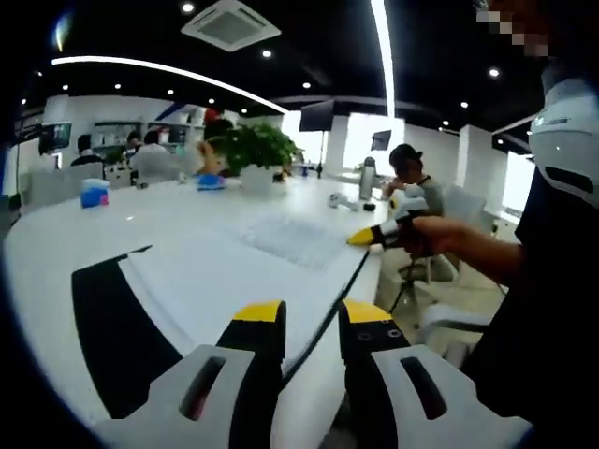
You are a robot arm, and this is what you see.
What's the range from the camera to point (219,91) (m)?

4.372

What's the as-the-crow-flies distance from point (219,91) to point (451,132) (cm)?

672.4

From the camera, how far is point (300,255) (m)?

0.325

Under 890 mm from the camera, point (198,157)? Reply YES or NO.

NO.

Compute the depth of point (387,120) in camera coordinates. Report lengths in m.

4.656

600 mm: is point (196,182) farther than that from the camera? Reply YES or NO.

YES.

